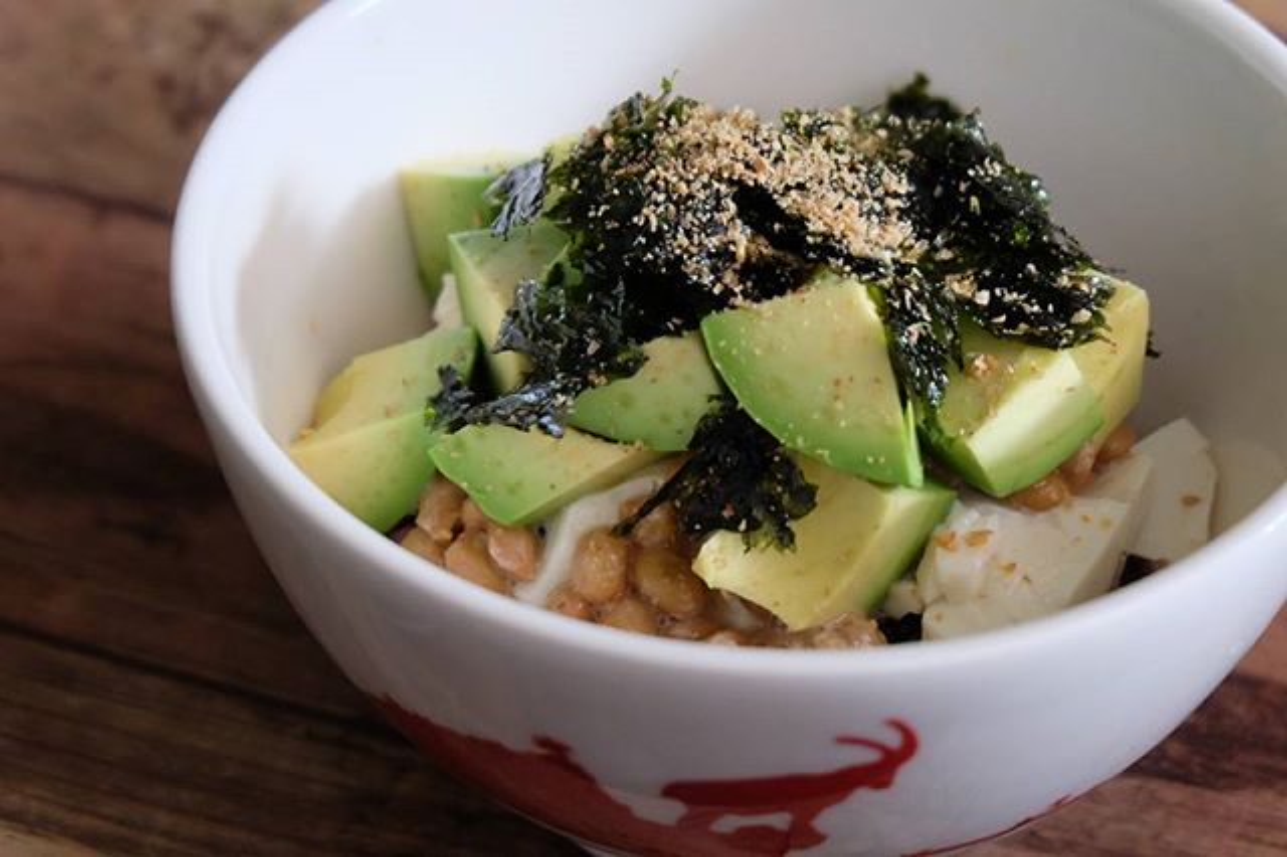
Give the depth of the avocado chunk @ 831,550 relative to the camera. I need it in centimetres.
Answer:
27.0 centimetres
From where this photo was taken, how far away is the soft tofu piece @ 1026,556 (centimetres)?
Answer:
28.0 centimetres
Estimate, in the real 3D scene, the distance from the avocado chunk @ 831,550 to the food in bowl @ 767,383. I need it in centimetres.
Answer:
1.9 centimetres
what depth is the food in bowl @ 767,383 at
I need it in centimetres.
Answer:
27.3 centimetres
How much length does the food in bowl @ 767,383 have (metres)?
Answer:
0.094 metres
